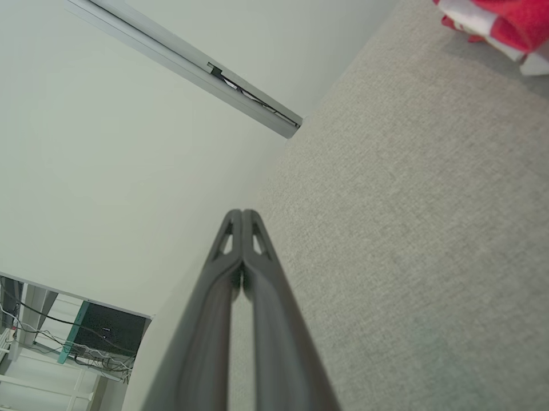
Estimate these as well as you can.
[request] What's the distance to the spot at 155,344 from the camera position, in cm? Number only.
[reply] 53.2
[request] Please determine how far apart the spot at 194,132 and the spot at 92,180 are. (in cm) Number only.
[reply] 33.6
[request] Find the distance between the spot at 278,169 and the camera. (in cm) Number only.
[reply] 39.3
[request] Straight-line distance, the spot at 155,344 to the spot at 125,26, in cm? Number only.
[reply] 64.2
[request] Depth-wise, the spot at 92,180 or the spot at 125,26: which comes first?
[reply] spot at 125,26
